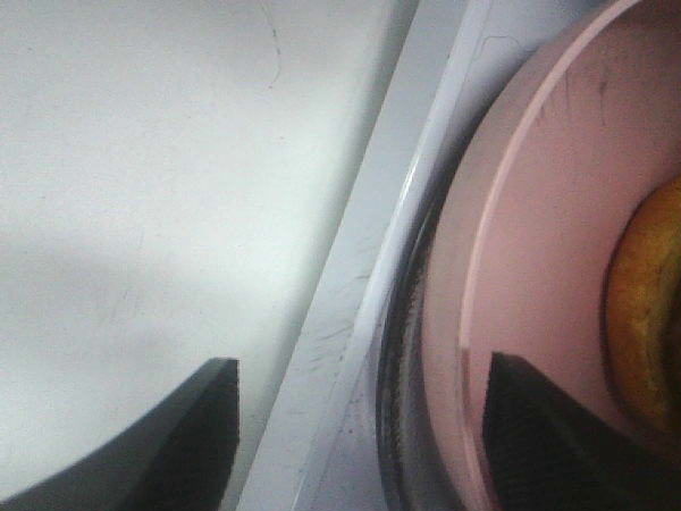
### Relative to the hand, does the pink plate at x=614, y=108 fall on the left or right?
Measured against the claw, the pink plate at x=614, y=108 lies right.

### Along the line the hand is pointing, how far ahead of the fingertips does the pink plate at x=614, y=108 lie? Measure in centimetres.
Only counting the approach direction, the pink plate at x=614, y=108 is forward of the fingertip plane by 10.5 cm.

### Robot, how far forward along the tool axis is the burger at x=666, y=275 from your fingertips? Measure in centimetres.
The axial distance from the jaws to the burger at x=666, y=275 is 8.1 cm.

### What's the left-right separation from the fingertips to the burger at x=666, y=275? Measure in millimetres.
In the left-right direction, the burger at x=666, y=275 is displaced from the claw by 108 mm right.

